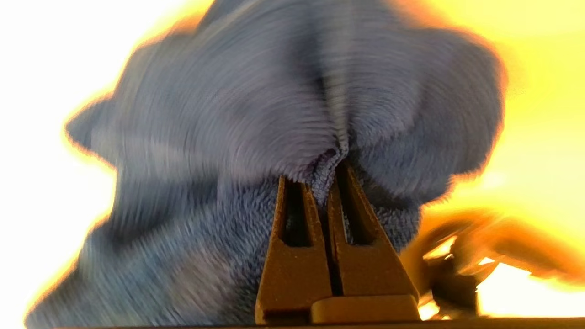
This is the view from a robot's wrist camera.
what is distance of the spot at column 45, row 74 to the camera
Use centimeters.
around 15.2 centimeters
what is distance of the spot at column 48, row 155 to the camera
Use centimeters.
around 16.5 centimeters
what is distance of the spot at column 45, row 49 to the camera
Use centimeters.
around 15.0 centimeters
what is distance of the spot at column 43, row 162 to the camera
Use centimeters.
around 16.4 centimeters
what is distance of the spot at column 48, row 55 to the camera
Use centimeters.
around 15.1 centimeters
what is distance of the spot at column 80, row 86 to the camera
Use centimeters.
around 15.7 centimeters
